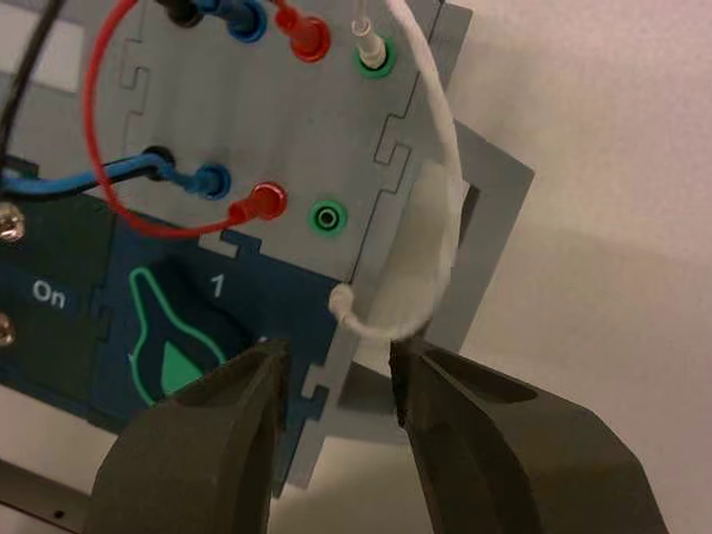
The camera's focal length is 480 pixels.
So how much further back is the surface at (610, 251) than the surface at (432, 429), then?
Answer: The surface at (610, 251) sits 0.133 m further back.
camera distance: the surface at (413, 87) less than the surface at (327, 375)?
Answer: Yes
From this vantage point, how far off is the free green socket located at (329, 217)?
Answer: The camera is 0.174 m from the free green socket located at (329, 217).
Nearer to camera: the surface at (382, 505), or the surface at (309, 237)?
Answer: The surface at (309, 237) is the nearer one.
